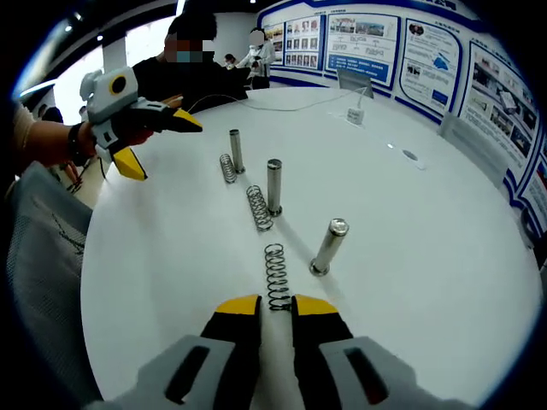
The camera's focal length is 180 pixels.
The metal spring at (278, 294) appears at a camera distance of 12.7 centimeters.
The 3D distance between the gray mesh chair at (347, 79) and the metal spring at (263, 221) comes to 155.6 centimeters.
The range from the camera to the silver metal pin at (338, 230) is 9.7 centimeters.
